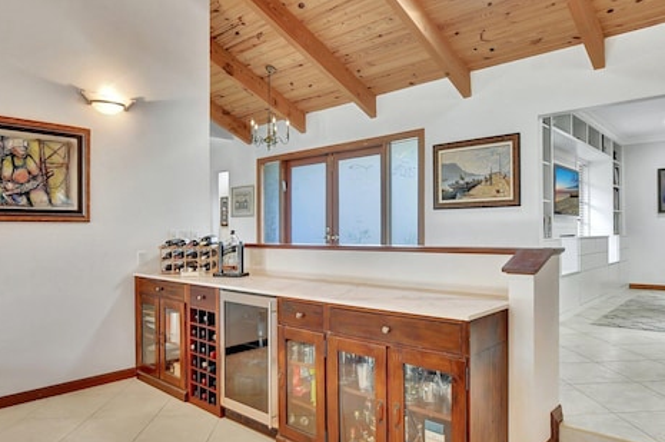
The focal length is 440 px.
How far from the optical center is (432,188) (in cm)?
484

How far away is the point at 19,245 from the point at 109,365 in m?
1.17

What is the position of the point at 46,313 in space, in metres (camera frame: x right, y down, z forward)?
(-2.13, 0.70, 3.38)

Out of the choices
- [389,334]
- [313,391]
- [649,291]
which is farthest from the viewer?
[649,291]

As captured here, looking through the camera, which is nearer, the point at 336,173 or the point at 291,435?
the point at 291,435

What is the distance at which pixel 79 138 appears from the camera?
3.55 metres

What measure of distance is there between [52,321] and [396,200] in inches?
143

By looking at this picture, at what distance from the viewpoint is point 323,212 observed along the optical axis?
620 centimetres

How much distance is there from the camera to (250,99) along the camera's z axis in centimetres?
620

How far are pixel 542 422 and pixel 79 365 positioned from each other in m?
3.35

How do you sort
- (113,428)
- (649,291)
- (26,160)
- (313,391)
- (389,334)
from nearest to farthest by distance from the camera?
(389,334) < (313,391) < (113,428) < (26,160) < (649,291)

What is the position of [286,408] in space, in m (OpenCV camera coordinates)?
(-0.25, 1.06, 2.46)

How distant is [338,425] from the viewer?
7.16 ft

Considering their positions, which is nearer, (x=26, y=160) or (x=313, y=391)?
(x=313, y=391)

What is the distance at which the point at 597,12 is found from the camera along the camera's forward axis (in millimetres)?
3376

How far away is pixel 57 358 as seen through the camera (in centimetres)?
342

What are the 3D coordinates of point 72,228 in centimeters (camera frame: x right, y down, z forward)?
(-201, 6, 351)

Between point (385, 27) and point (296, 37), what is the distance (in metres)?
0.87

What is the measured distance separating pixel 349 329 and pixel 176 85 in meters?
3.09

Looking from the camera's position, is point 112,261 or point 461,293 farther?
point 112,261

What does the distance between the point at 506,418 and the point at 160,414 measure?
227 centimetres

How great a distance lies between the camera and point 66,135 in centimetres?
348

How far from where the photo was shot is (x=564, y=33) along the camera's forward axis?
12.1 feet
